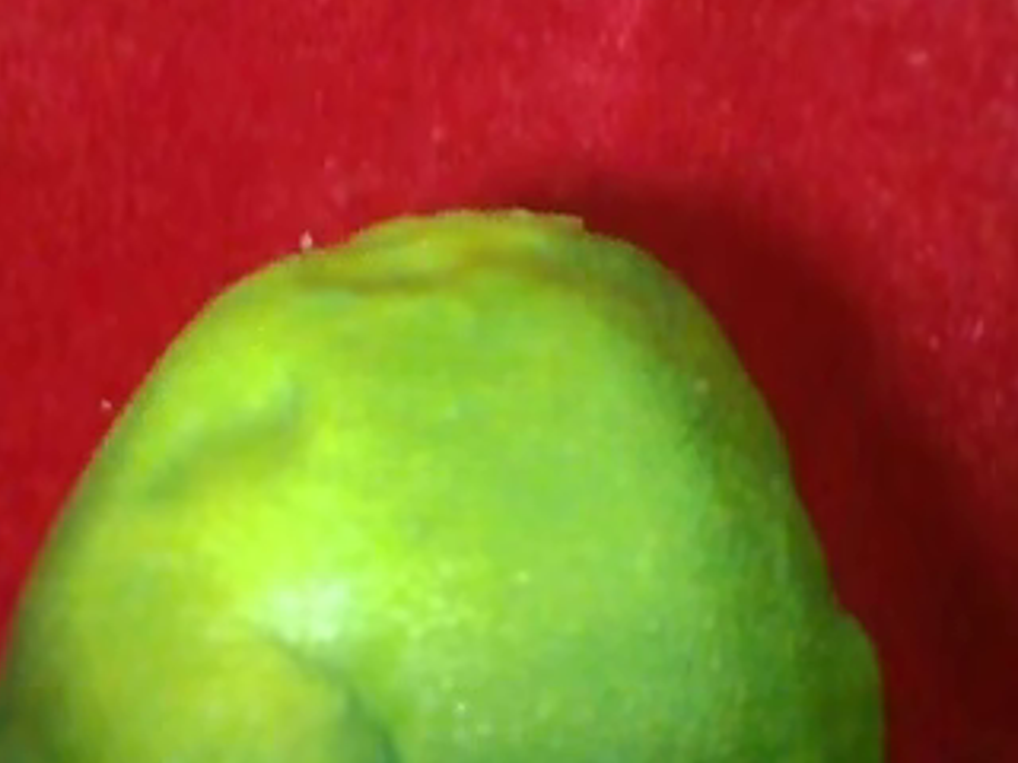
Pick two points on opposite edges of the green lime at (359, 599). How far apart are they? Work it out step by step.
True size ≈ 5.6 cm
Edge pixels: (23, 599), (835, 599)
Apparent size = 835 − 23 = 812 px
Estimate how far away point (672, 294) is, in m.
0.148
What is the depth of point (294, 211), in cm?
18.8
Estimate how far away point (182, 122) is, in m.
0.193
